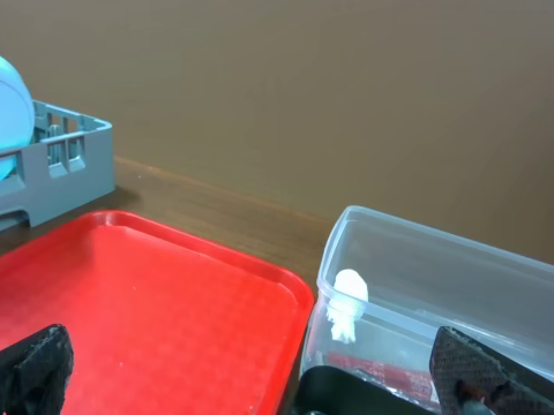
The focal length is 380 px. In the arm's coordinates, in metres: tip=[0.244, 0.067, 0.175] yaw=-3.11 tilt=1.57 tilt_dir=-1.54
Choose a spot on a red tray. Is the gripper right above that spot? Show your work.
Red tray: pixel (181, 312)
Spot straight below the gripper: below the picture
Gap right in the picture ~ -0.036 m
Gap up in the picture ~ 0.215 m
Picture right, in the arm's axes = (cos(yaw), sin(yaw)) = (cos(-3.11), sin(-3.11)) = (-1.000, -0.032)
Picture up, in the arm's axes = (-sin(yaw), cos(yaw)) = (0.032, -1.000)
Move = gap right * picture right + gap up * picture up = -0.036 * (-1.000, -0.032) + 0.215 * (0.032, -1.000) = (0.043, -0.214) m
Goal = tip + move = (0.244, 0.067) + (0.043, -0.214) = (0.287, -0.147) m
Length of the move = sqrt(0.043**2 + (-0.214)**2) = 0.218 m
Lined up (within 0.02 m)? 0.218 >= 0.02, so no
